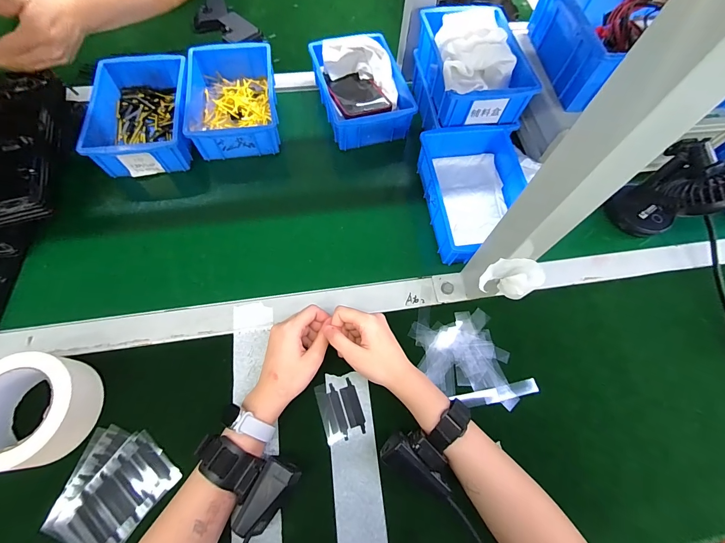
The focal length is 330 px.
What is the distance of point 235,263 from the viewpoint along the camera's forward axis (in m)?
0.461

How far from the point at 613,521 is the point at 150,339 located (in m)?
0.575

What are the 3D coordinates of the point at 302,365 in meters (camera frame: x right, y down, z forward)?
(-0.066, 0.104, 0.363)

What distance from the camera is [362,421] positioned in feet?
1.259

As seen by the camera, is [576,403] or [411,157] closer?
[576,403]

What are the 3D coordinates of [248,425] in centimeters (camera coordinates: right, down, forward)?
(-11.4, 15.4, 32.7)

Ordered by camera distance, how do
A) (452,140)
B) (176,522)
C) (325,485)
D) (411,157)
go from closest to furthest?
(176,522), (325,485), (452,140), (411,157)

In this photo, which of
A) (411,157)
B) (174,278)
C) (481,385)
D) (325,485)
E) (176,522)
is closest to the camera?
(176,522)

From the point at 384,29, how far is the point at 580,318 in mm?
687

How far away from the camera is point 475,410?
0.395m

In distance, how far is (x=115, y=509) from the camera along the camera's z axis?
0.337 meters

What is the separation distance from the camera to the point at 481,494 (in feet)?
1.053

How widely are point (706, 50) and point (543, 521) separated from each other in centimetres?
36.1

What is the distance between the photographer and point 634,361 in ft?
1.389

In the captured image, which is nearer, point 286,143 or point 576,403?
point 576,403

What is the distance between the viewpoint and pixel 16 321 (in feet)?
1.334

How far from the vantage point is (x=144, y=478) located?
0.351m

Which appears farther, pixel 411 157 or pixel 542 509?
pixel 411 157

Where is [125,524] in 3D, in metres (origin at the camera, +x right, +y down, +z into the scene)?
(-0.241, 0.258, 0.334)

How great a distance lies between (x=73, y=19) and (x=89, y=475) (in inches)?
22.36

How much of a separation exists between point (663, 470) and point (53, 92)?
100.1 centimetres

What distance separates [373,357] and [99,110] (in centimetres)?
54.9

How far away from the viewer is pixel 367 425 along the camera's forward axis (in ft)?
1.254
